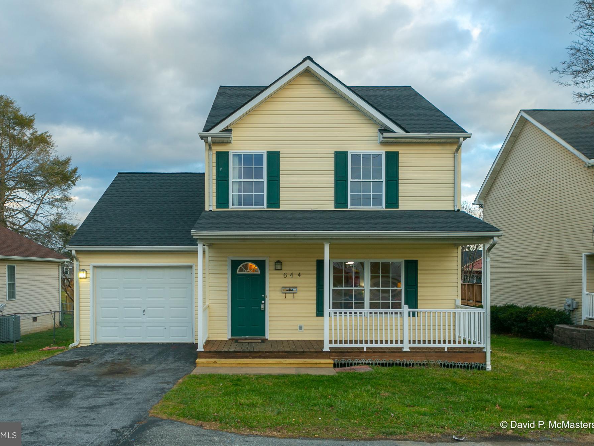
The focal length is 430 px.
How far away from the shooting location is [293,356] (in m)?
9.42

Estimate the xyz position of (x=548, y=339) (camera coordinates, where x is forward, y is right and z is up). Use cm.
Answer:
(1423, 818, -378)

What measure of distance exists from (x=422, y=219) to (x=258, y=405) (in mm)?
5964

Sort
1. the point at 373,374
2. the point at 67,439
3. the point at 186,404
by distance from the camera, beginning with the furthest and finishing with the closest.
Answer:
the point at 373,374, the point at 186,404, the point at 67,439

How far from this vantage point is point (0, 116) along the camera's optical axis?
24.6 meters

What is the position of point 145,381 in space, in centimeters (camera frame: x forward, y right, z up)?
(803, -287, -301)

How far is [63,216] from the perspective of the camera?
84.8 ft

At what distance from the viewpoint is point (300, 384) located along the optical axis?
789cm

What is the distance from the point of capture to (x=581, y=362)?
10.2m

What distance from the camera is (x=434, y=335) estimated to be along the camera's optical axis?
10826mm

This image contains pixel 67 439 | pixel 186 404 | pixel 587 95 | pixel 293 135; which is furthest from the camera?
pixel 587 95

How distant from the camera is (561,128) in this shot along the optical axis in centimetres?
1585

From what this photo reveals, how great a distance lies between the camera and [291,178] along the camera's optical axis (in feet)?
36.1

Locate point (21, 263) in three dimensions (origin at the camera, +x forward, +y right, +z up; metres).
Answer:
(18.15, -11.89, -1.73)

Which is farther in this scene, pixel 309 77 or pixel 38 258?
pixel 38 258

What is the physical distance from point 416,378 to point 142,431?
5193mm

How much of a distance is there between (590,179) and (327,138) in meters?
9.16

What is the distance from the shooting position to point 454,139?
11.0 meters

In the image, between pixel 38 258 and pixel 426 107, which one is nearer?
pixel 426 107

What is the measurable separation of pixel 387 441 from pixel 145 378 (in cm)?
495

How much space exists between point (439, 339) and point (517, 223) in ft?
31.7

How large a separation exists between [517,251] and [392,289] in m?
9.73

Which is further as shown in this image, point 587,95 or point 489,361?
point 587,95
